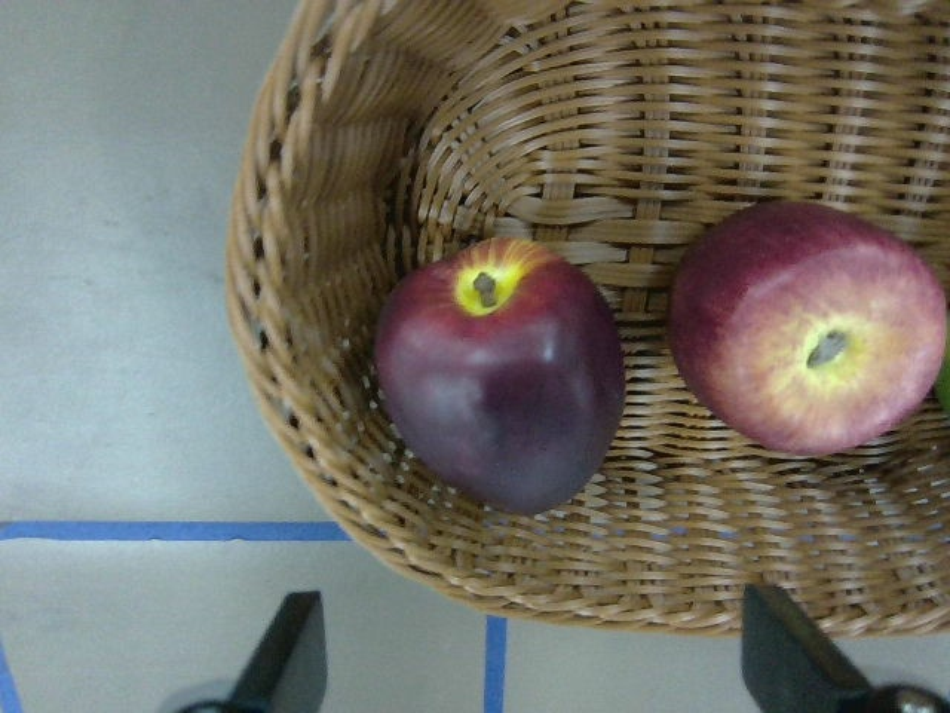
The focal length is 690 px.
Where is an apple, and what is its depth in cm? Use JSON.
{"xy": [499, 357], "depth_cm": 18.8}
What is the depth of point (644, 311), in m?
0.256
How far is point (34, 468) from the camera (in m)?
0.284
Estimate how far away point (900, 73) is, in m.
0.235
